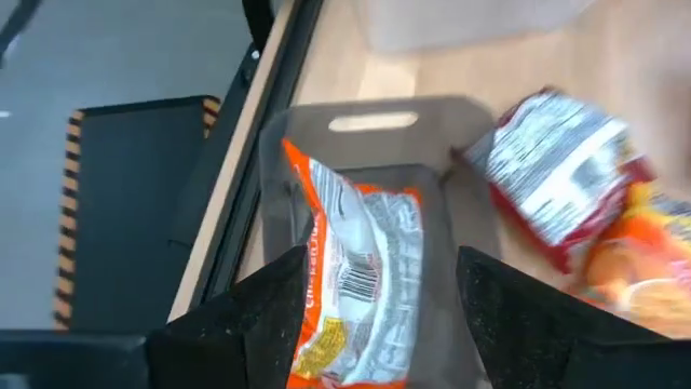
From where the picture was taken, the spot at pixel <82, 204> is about 1.05 meters away.
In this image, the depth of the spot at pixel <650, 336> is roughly 0.06 meters.
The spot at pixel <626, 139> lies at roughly 0.27 meters from the camera.
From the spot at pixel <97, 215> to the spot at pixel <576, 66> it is 1.22 meters.
